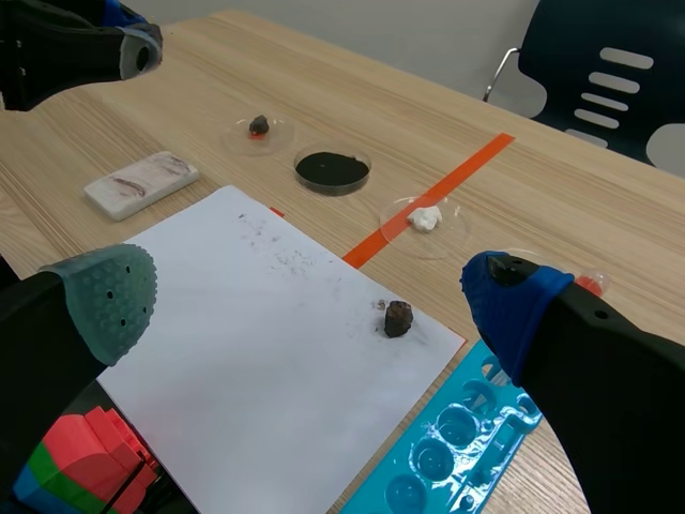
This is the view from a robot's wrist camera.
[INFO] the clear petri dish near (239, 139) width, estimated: 8.8 cm.
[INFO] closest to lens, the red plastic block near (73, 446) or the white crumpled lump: The red plastic block.
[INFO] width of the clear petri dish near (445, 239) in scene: 9.0 cm.
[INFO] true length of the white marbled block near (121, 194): 10.2 cm.
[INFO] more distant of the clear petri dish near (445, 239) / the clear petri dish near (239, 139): The clear petri dish near (239, 139).
